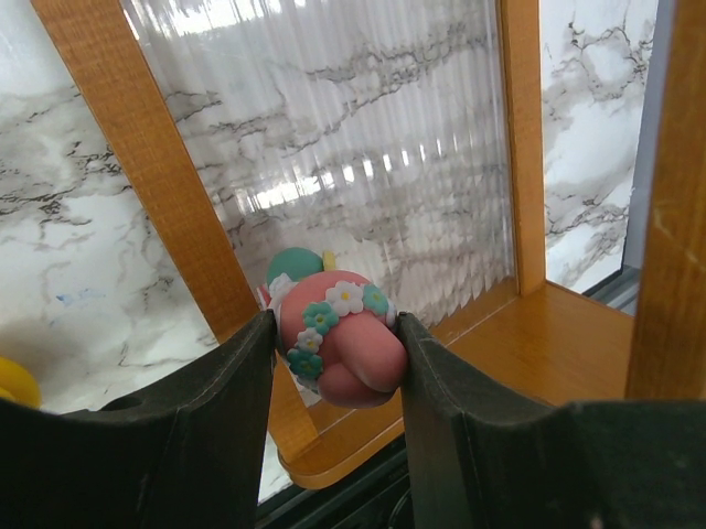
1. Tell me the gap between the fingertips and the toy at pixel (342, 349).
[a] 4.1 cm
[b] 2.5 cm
b
